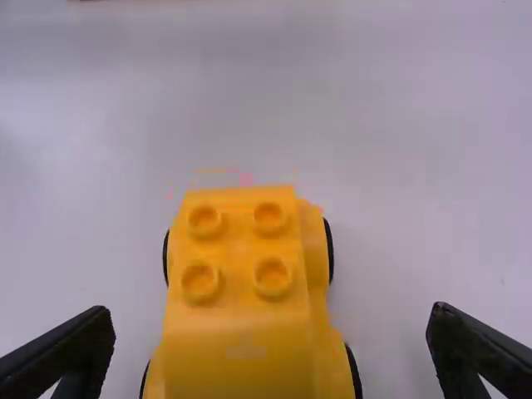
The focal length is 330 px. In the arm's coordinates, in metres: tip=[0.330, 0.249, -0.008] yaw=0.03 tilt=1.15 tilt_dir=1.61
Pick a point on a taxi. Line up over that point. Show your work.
Taxi: pixel (242, 308)
Going straight down, the gripper lands at: (269, 322)
Gap right in the image ≈ -0.005 m
Gap up in the image ≈ -0.004 m
Image right, in the arm's axes = (cos(yaw), sin(yaw)) = (cos(0.03), sin(0.03)) = (1.000, 0.030)
Image up, in the arm's axes = (-sin(yaw), cos(yaw)) = (-0.030, 1.000)
Move = gap right · image right + gap up · image up = -0.005 · (1.000, 0.030) + (-0.004) · (-0.030, 1.000) = (-0.005, -0.004) m
New position = tip + move = (0.330, 0.249) + (-0.005, -0.004) = (0.325, 0.245) m
Distance to move = √((-0.005)² + (-0.004)²) = 0.006 m
Lined up before moving (within 0.02 m)? 0.006 < 0.02, so yes
